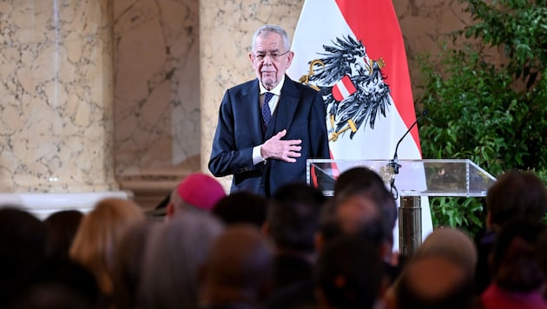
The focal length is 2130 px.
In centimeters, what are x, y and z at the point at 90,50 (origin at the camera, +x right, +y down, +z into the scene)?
(-132, -75, 1535)

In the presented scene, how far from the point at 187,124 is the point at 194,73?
1.61 ft

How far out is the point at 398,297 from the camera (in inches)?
225

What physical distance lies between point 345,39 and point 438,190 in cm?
367

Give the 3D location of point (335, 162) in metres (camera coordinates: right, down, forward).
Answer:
(0.33, 0.04, 11.33)

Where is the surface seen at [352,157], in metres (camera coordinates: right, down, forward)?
(0.54, 0.02, 14.70)

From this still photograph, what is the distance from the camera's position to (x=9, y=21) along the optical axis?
49.6 feet

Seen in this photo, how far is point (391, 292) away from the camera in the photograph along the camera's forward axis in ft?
22.9

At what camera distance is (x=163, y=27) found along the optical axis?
20133 mm

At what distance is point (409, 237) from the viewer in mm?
11488

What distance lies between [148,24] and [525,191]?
1180cm

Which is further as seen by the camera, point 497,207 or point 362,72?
point 362,72

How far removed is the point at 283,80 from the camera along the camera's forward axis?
12.6 metres

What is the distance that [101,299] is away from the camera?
6443mm

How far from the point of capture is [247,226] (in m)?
5.94

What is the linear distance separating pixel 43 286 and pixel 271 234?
1.94 metres

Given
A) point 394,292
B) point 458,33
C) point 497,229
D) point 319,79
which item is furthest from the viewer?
point 458,33

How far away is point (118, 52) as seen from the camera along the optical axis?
20.1 m

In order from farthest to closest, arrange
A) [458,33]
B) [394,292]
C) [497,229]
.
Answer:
[458,33], [497,229], [394,292]

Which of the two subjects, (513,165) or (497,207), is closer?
(497,207)

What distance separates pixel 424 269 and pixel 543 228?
5.33ft

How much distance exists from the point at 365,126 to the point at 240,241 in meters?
9.34

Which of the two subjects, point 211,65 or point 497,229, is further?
point 211,65
